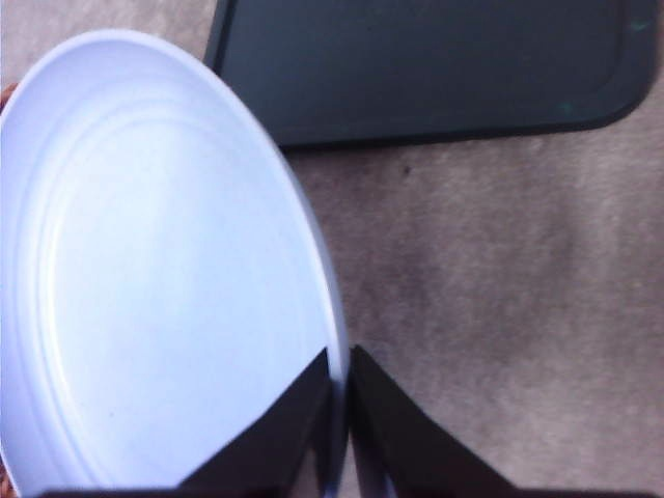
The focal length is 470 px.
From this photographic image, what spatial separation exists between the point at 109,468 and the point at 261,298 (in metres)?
0.115

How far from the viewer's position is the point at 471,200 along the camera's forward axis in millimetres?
216

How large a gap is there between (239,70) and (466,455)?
300 mm

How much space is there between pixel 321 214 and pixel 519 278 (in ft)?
0.362

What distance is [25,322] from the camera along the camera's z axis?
0.212 m

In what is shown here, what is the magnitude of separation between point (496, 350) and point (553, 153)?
8.8 centimetres

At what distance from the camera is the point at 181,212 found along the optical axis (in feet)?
0.546

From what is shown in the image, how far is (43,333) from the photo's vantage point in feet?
0.697

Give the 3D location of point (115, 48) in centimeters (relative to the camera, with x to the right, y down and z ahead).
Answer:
(-6.8, -6.0, 14.2)

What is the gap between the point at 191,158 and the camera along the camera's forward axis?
0.513 feet

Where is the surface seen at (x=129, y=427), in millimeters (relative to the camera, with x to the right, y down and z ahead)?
(-86, 73, 192)

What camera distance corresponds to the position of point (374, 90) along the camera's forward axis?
0.835ft

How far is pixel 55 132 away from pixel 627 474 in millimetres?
242

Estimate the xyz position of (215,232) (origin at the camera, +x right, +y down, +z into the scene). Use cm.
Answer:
(-4.2, -0.5, 15.7)

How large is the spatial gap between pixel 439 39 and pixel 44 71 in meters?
0.178

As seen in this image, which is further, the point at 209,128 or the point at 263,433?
the point at 209,128

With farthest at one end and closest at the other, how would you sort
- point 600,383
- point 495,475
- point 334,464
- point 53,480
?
point 53,480
point 600,383
point 334,464
point 495,475

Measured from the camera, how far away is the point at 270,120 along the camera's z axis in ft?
0.950

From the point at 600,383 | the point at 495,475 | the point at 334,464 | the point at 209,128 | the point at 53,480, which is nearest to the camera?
the point at 495,475

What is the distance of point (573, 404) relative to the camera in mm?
176

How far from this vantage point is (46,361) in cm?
21.2

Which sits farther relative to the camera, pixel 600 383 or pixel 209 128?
pixel 600 383

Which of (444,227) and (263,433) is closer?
(263,433)
